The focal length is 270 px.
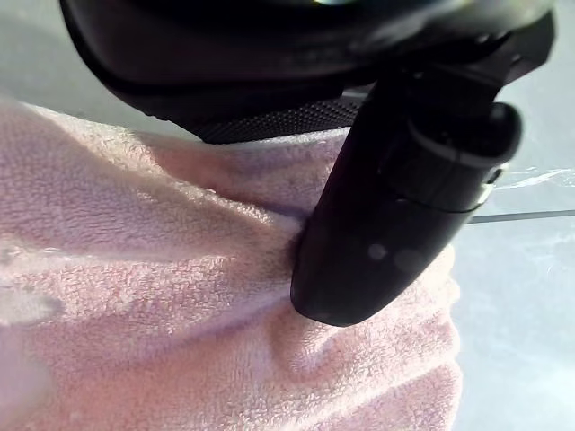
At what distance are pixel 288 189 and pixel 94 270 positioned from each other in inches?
2.67

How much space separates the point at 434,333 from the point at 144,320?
0.351 feet

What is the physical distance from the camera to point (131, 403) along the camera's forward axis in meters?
0.089

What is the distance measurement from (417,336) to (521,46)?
97mm

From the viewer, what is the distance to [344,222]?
0.215 ft

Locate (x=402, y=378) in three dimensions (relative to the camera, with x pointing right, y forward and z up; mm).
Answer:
(39, 103, -58)

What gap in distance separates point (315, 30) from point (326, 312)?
0.216 ft

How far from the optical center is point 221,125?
0.070 meters

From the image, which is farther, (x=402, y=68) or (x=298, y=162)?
(x=298, y=162)

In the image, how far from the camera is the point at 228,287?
0.087 metres

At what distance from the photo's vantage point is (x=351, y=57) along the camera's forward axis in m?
0.046

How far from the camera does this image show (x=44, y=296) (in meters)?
0.090

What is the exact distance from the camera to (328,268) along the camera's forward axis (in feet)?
0.232

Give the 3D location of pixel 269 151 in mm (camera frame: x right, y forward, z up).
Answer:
(-10, 87, 24)

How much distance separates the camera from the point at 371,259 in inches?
2.60

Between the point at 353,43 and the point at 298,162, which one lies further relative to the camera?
the point at 298,162

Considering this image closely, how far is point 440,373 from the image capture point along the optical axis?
0.108m

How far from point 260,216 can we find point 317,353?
51 millimetres

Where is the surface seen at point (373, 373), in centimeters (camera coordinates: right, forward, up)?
(2.7, 9.9, -5.4)

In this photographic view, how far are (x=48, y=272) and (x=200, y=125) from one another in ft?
0.235

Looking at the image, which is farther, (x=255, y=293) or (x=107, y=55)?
(x=255, y=293)
